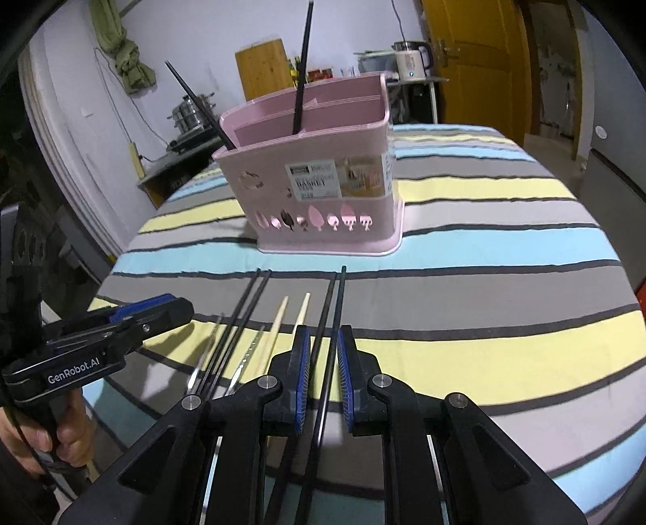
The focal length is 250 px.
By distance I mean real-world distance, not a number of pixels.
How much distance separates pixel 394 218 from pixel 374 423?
0.163 metres

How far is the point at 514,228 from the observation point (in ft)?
0.578

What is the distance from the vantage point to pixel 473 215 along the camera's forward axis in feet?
0.667

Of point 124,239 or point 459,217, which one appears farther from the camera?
point 124,239

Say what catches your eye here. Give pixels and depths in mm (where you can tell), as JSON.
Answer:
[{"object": "kettle", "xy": [412, 61]}, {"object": "pink utensil holder", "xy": [323, 178], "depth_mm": 170}]

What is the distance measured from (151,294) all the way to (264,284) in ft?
0.553

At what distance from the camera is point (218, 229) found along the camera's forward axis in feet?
1.006

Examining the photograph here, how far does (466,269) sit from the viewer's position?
6.63 inches

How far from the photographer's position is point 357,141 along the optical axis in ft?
0.460

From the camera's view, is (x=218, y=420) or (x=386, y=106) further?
(x=386, y=106)

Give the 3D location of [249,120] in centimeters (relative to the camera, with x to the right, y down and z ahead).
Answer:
(-7.4, -15.4, 21.3)

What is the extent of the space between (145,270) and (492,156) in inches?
21.09

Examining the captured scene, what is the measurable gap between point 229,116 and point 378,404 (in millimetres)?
251

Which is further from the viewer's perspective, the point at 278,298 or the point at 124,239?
the point at 124,239

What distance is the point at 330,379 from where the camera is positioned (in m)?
0.146

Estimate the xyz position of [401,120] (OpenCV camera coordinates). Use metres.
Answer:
(0.524, -0.989, 1.359)

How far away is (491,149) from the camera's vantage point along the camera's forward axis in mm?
287

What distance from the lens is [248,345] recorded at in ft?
0.585
